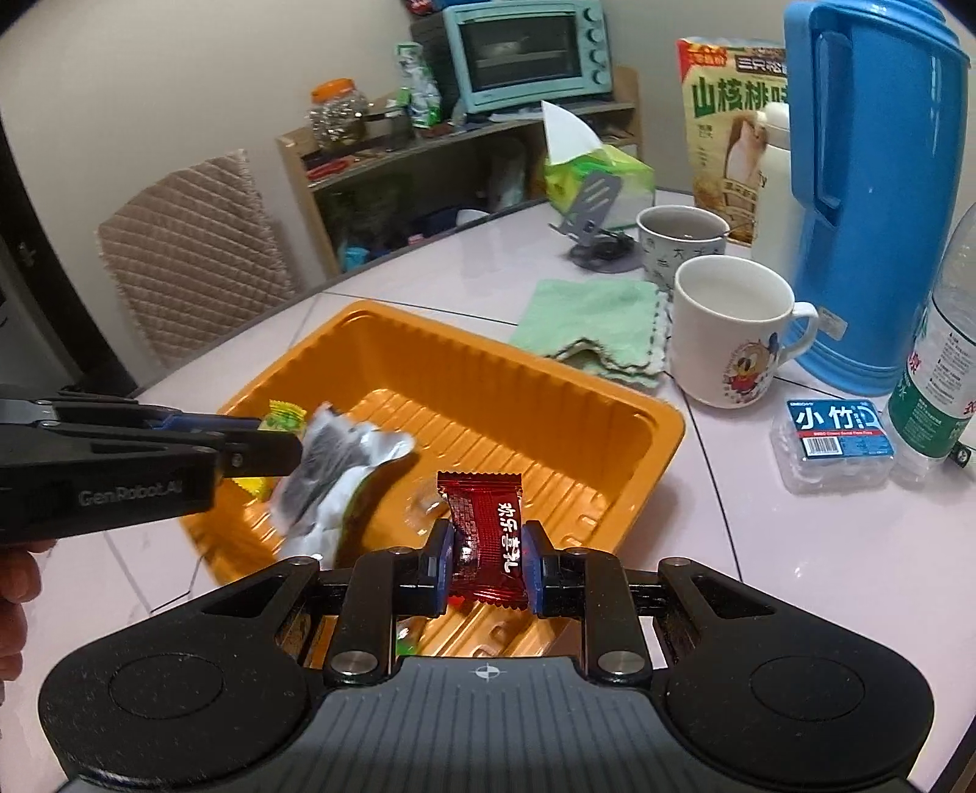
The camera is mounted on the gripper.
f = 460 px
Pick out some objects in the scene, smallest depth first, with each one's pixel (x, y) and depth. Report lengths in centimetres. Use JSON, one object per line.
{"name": "orange plastic tray", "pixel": [588, 452], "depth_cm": 26.2}
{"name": "white mug", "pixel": [732, 316], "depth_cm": 29.1}
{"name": "yellow snack bag", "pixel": [725, 82], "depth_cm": 32.3}
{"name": "green cloth", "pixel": [608, 328], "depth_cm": 33.8}
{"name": "white mug", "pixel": [670, 236], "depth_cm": 39.0}
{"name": "brown quilted chair", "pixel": [194, 257], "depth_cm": 87.4}

